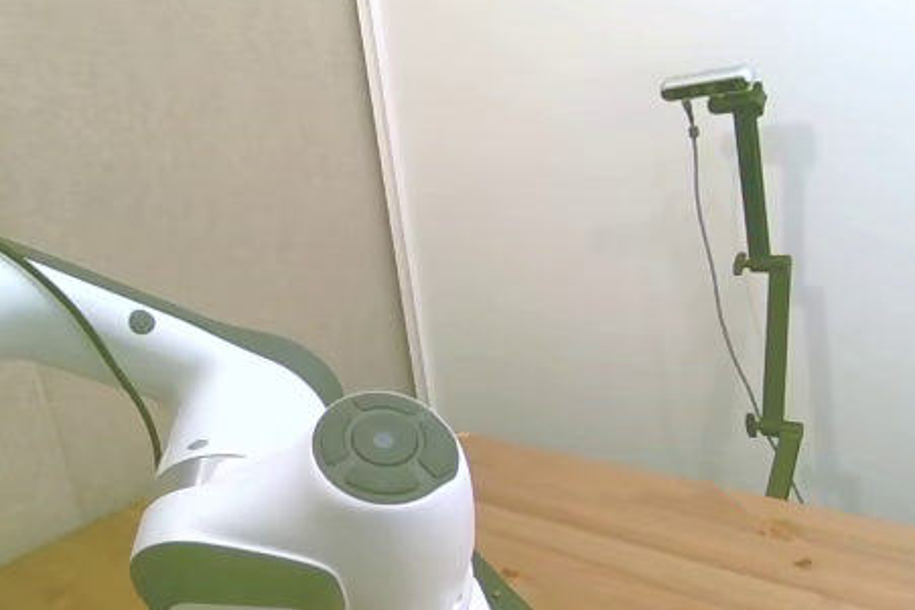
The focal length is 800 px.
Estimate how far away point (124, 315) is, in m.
0.43
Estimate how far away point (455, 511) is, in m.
0.39
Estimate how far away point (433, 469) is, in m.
0.38
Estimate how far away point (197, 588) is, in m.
0.38
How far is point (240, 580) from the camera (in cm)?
37.9
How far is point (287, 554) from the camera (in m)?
0.38
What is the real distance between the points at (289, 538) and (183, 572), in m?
0.05
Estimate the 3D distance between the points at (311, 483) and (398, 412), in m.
0.06
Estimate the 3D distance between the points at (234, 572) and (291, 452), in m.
0.06
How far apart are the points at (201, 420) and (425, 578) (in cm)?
15.1
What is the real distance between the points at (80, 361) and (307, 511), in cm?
16.7
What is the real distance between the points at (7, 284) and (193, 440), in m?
0.12
